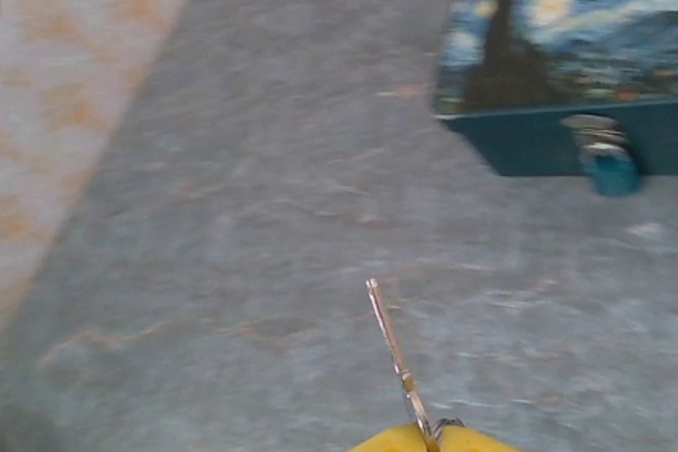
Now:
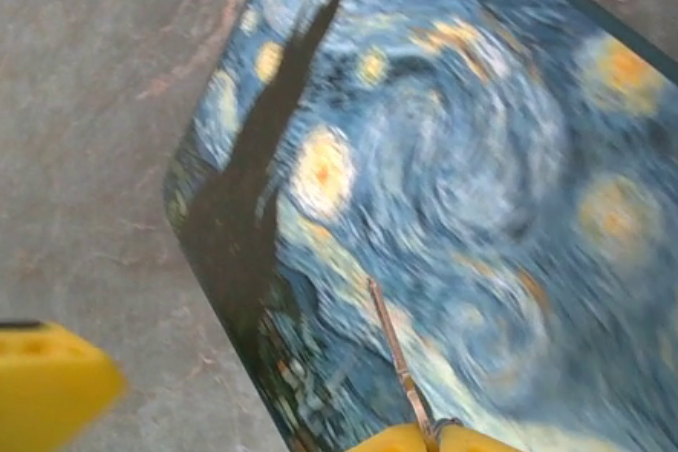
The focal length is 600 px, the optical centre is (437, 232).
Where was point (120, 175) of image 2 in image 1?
[337, 146]
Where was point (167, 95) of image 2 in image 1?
[414, 100]
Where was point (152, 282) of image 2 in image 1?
[346, 235]
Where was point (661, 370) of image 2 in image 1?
out of view
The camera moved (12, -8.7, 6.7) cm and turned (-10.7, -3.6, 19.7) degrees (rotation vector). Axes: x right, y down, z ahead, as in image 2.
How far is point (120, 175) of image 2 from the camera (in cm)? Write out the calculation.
Match in image 1: (337, 146)
Lens distortion: small
With the camera's turn undone = (337, 146) rotated by (10.7, 3.6, -19.7) degrees = (328, 65)
Disparity in x = 328 - 120 = 208 px
Pixels from centre = 328 - 437 = -109 px
Depth = (focal length * move right - pixels from centre * move ahead) / disparity = (600 * 12 - (-109) * 6.7) / 208 = (7200 - (-730.3)) / 208 = 7930.3 / 208 = 38.1 cm
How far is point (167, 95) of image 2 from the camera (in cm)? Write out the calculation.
Match in image 1: (414, 100)
Lens distortion: small
With the camera's turn undone = (414, 100) rotated by (10.7, 3.6, -19.7) degrees = (385, -11)
Disparity in x = 385 - 167 = 218 px
Pixels from centre = 385 - 437 = -52 px
Depth = (focal length * move right - pixels from centre * move ahead) / disparity = (600 * 12 - (-52) * 6.7) / 218 = (7200 - (-348.4)) / 218 = 7548.4 / 218 = 34.6 cm
